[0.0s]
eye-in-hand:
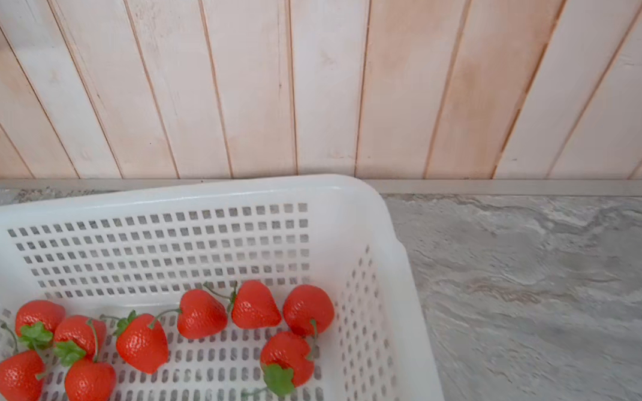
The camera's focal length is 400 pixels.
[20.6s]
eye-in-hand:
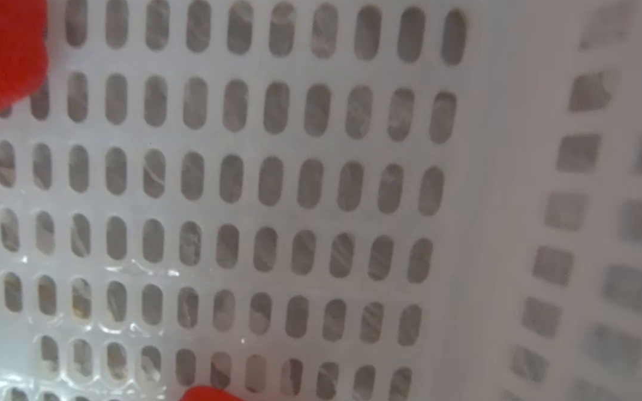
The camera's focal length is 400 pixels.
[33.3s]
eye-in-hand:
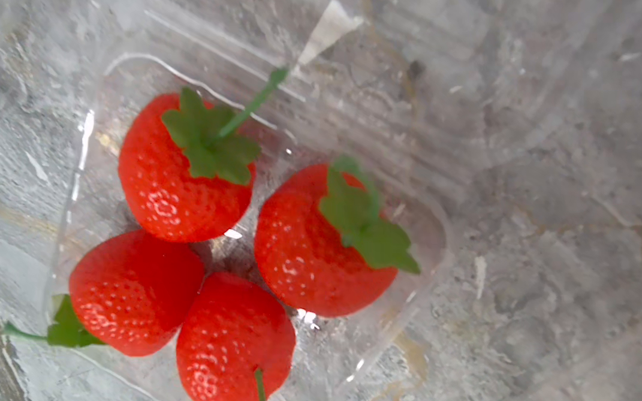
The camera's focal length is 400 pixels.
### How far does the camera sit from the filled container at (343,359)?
about 152 millimeters

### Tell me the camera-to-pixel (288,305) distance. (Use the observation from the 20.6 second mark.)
about 109 millimeters

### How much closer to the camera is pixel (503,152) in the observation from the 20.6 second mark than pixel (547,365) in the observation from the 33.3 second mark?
42 millimeters

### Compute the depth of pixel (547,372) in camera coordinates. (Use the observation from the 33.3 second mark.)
about 149 millimeters

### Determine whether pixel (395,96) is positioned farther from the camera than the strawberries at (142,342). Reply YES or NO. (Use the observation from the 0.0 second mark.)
YES

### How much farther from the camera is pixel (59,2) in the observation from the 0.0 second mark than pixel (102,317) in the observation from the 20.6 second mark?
264 millimeters

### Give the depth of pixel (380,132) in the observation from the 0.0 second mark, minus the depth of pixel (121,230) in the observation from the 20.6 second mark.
343 millimeters

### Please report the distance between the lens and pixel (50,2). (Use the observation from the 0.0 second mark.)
about 362 millimeters

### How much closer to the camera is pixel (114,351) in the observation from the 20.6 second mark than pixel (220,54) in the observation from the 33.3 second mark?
24 millimeters

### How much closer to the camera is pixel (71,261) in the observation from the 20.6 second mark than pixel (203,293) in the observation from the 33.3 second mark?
33 millimeters

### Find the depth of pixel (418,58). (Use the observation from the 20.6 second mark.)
about 105 millimeters

